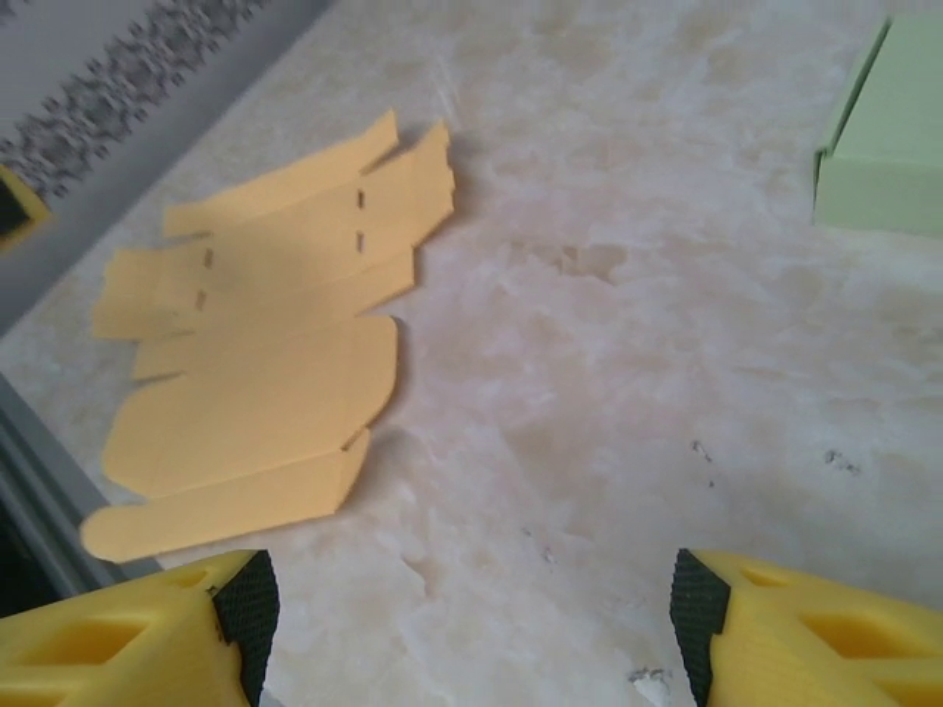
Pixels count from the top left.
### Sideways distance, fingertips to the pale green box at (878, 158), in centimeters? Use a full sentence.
I need to move sideways to line up with the pale green box at (878, 158), and the move is 17.9cm to the right.

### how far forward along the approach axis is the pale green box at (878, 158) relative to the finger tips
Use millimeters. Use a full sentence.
In the pointing direction, the distance still to close between the jaws and the pale green box at (878, 158) is 196mm.

